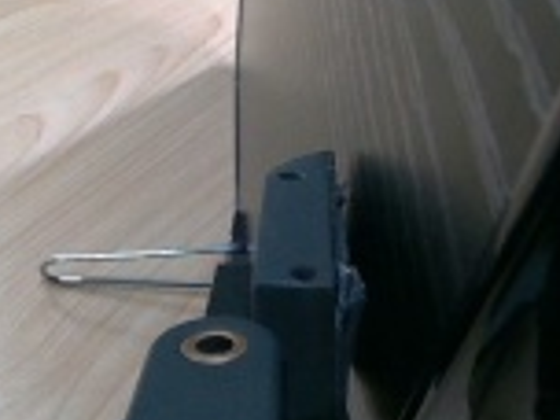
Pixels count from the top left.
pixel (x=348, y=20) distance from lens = 14.1 cm
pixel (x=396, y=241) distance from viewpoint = 9.2 cm
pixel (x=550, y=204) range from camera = 6.0 cm
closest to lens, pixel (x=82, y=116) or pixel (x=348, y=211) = pixel (x=348, y=211)
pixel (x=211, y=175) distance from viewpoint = 35.9 cm
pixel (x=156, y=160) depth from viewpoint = 35.1 cm
